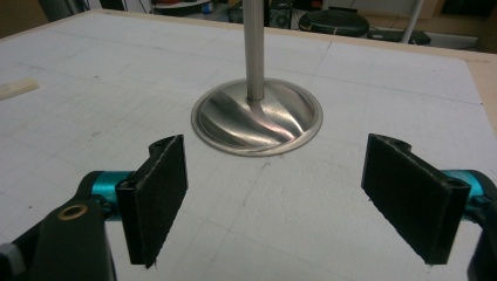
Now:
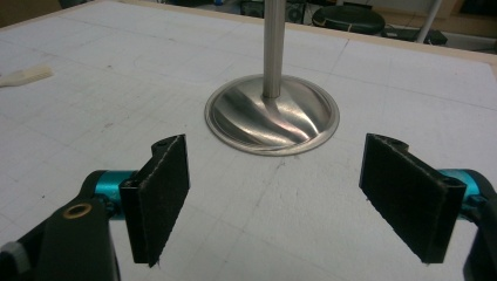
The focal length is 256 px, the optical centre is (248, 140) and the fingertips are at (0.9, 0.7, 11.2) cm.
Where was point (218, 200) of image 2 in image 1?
[205, 201]
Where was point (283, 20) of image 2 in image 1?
[262, 24]
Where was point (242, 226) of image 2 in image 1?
[228, 225]
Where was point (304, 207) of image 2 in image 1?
[289, 205]
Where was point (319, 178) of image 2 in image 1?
[304, 176]
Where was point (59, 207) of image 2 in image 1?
[54, 209]
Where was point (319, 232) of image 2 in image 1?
[304, 227]
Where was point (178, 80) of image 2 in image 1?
[165, 87]
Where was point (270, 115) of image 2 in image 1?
[255, 116]
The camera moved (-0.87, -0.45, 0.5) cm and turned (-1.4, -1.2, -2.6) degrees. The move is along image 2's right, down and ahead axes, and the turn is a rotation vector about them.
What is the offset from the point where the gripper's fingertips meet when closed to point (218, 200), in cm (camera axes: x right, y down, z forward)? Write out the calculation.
In image 1: (205, 201)
Lens distortion: small
Corrected for the turn = (205, 201) rotated by (1.4, 1.2, 2.6) degrees = (208, 192)
Disparity in x = 208 - 218 = -10 px
Pixels from centre = 208 - 248 = -40 px
Depth = (focal length * move right - pixels from centre * move ahead) / disparity = (256 * (-0.87) - (-40) * 0.5) / (-10) = (-222.72 - (-20)) / (-10) = -202.72 / (-10) = 20.3 cm
Right of the camera = (x - centre x) * depth / focal length = (218 - 248) * 20.3 / 256 = -2.4 cm
Down from the camera = (y - centre y) * depth / focal length = (200 - 140) * 20.3 / 256 = 4.8 cm
From the fingertips = (right, down, depth) - fingertips = (-2.4, 4.8, 20.3) - (0.9, 0.7, 11.2) = (-3.3, 4.1, 9.1) cm
Is that point where the fingertips would close? no
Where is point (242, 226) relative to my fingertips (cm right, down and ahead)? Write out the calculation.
In image 1: (228, 225)
Lens distortion: small
Corrected for the turn = (228, 225) rotated by (1.4, 1.2, 2.6) degrees = (230, 217)
Disparity in x = 230 - 242 = -12 px
Pixels from centre = 230 - 248 = -18 px
Depth = (focal length * move right - pixels from centre * move ahead) / disparity = (256 * (-0.87) - (-18) * 0.5) / (-12) = (-222.72 - (-9)) / (-12) = -213.72 / (-12) = 17.8 cm
Right of the camera = (x - centre x) * depth / focal length = (242 - 248) * 17.8 / 256 = -0.4 cm
Down from the camera = (y - centre y) * depth / focal length = (226 - 140) * 17.8 / 256 = 6.0 cm
From the fingertips = (right, down, depth) - fingertips = (-0.4, 6.0, 17.8) - (0.9, 0.7, 11.2) = (-1.3, 5.3, 6.6) cm
Is that point where the fingertips would close? no
